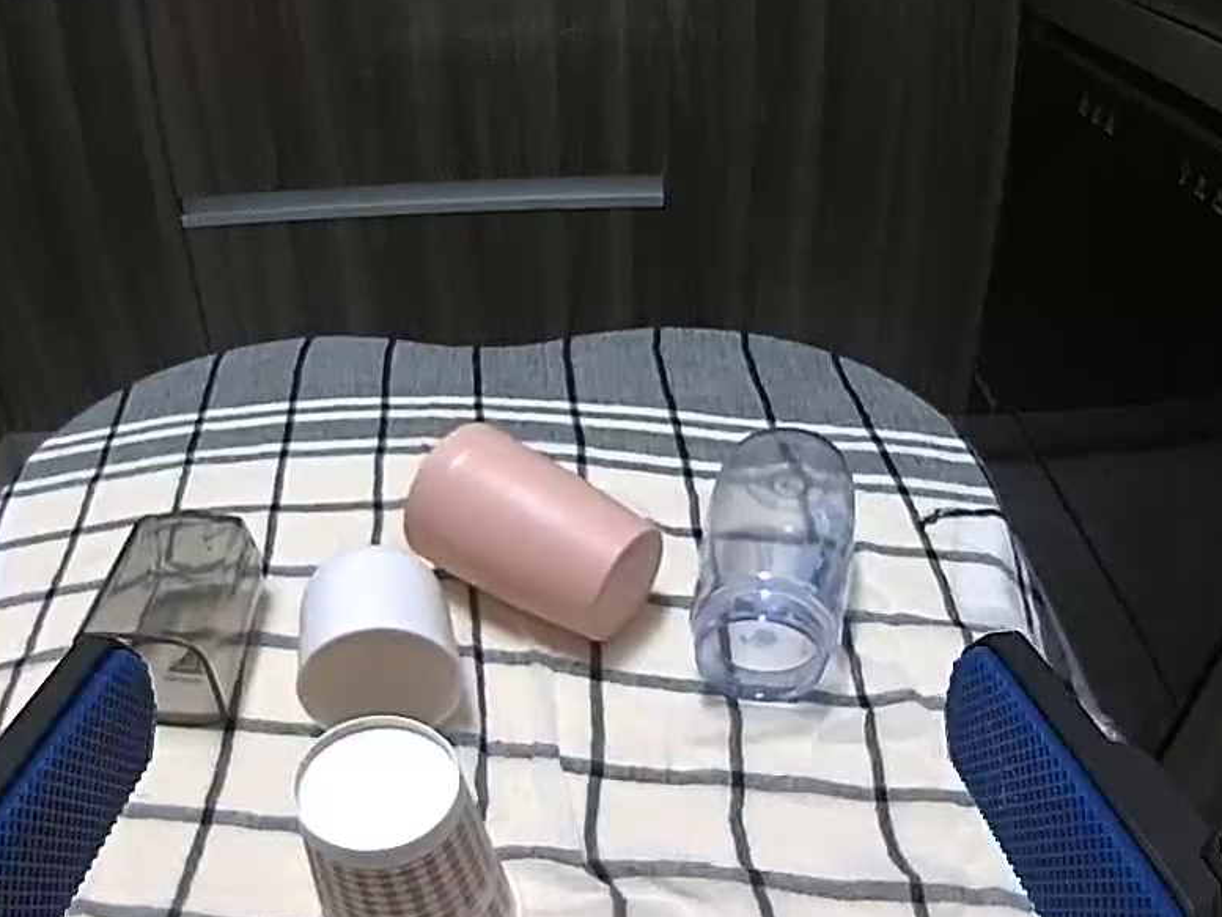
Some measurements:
Longest side of the pink cup at (496, 510) — how long, in centimetres? Digits only.
=> 12.0
How wide is the pink cup at (496, 510), for grasping purposes, in centimetres? Digits only.
=> 6.5
How much distance separates the camera from the white cup at (373, 617), in centimetres? Digits only.
=> 36.8
In this picture, how far from the camera is the pink cup at (496, 510), in centimetres? Digits only.
=> 43.5
